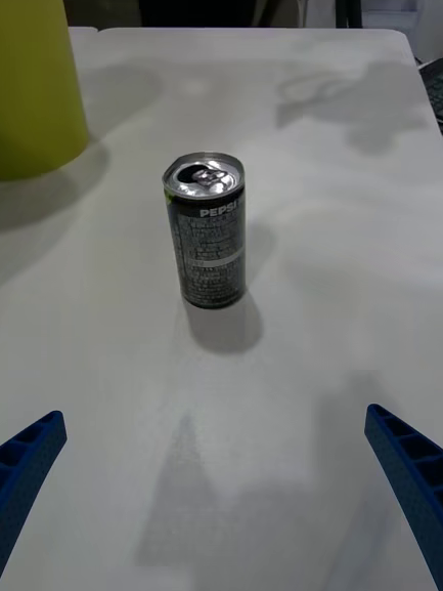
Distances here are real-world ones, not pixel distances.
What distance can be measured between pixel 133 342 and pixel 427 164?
1.220 feet

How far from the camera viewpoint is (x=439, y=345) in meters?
0.282

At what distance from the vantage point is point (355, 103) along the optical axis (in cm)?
55.3

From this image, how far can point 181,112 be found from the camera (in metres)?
0.558

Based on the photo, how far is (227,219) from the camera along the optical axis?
0.252 meters

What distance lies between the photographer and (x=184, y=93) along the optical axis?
601 mm

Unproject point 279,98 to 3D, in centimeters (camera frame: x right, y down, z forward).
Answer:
(8.2, -27.8, 57.4)

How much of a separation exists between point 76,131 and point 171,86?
8.47 inches

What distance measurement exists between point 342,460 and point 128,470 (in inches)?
4.93

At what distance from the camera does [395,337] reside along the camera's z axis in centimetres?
28.8

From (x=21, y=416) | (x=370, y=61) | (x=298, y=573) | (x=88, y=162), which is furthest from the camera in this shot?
(x=370, y=61)

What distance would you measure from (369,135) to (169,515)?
1.534 feet

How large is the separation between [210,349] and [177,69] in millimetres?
566

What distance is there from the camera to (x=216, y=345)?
0.290 meters

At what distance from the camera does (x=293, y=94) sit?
22.93 inches

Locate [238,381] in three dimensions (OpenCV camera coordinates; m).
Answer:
(0.012, 0.058, 0.269)

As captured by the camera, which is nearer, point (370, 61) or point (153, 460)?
point (153, 460)

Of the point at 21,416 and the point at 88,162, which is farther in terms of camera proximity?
the point at 88,162

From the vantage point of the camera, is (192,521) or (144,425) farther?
(144,425)

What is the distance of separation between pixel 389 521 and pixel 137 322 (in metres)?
0.208

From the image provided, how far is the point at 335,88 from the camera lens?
590mm

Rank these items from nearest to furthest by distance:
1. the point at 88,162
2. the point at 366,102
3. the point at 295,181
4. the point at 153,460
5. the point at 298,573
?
the point at 298,573
the point at 153,460
the point at 295,181
the point at 88,162
the point at 366,102

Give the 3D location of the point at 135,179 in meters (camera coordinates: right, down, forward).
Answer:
(-0.095, -0.127, 0.445)
